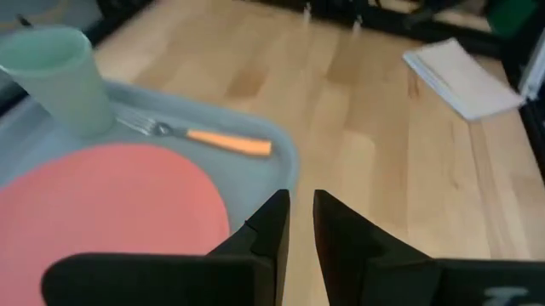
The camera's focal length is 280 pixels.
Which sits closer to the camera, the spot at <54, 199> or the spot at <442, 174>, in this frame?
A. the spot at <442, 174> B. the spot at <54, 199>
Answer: B
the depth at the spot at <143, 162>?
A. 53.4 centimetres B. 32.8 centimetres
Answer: B
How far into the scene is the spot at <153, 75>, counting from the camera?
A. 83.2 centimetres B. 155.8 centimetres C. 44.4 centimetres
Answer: C
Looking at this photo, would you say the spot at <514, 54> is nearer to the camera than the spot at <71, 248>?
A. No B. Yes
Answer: A
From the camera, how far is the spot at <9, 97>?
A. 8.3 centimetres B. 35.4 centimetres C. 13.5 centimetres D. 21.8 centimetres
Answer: B
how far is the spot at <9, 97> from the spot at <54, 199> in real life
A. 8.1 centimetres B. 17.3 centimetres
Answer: B
